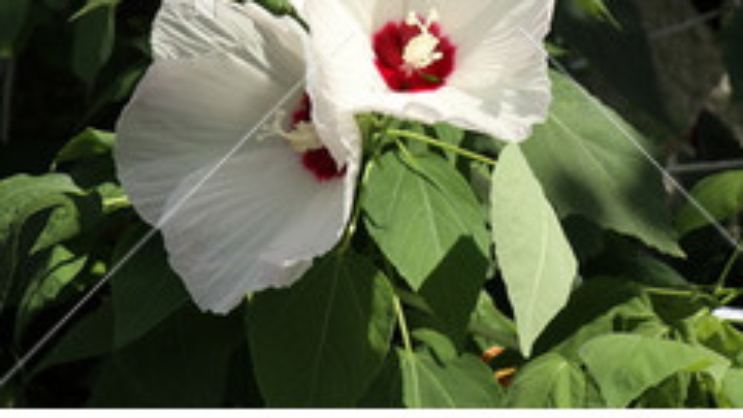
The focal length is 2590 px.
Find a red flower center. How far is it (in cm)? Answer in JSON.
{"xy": [311, 156], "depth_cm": 141.7}
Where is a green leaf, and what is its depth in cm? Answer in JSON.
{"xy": [527, 246], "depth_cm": 138.4}
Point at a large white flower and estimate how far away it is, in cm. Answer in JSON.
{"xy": [236, 150], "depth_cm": 141.1}
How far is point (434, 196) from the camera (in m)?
1.422
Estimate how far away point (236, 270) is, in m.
1.384
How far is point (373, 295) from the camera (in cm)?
142.5
